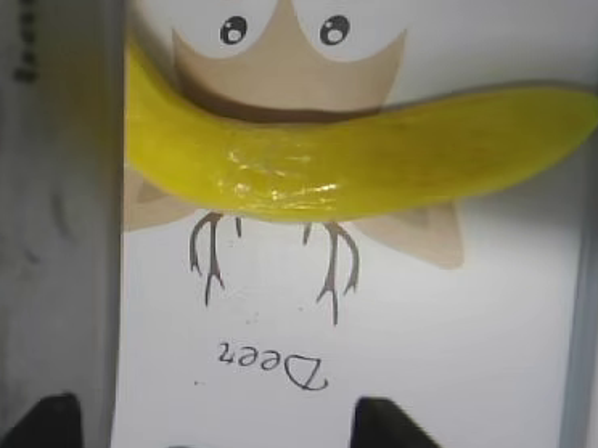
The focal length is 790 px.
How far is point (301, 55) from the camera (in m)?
0.289
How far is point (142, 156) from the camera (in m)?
0.288
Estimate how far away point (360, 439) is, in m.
0.108
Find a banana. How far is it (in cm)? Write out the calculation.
Position in the image: (463, 145)
Edge pixels: (127, 122), (548, 167)
Span in pixels = sqrt((548 - 127)**2 + (167 - 122)**2) = 423 px
True span ~ 14.1 cm
Distance = focal length * true span / span in pixels = 790 * 14.1 / 423 = 26.3 cm
